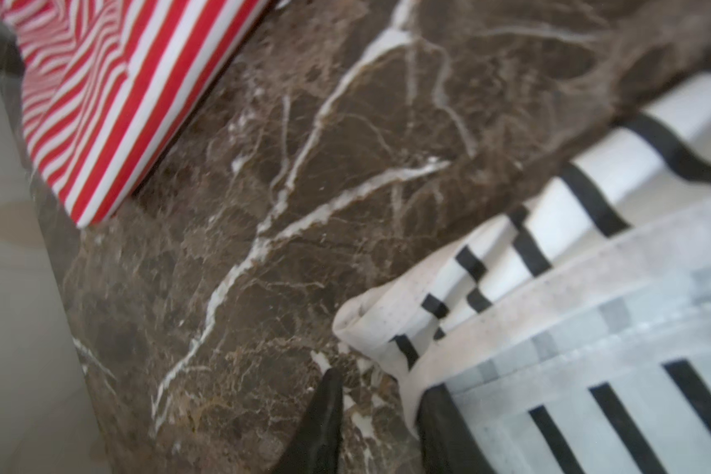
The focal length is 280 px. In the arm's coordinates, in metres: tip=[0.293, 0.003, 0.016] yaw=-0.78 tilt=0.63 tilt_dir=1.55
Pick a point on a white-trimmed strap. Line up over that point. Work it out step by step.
White-trimmed strap: pixel (416, 320)
Where the gripper would land: (390, 371)
Gap right in the picture ≈ 0.013 m
Gap up in the picture ≈ 0.023 m
Picture right, in the arm's axes = (cos(yaw), sin(yaw)) = (cos(-0.78), sin(-0.78)) = (0.711, -0.703)
Picture up, in the arm's axes = (-sin(yaw), cos(yaw)) = (0.703, 0.711)
Move = gap right · picture right + gap up · picture up = 0.013 · (0.711, -0.703) + 0.023 · (0.703, 0.711) = (0.025, 0.007) m
New position = tip + move = (0.293, 0.003) + (0.025, 0.007) = (0.318, 0.010) m
Length of the move = √(0.025² + 0.007²) = 0.026 m
Lined up before the move (within 0.02 m)? 0.026 ≥ 0.02, so no
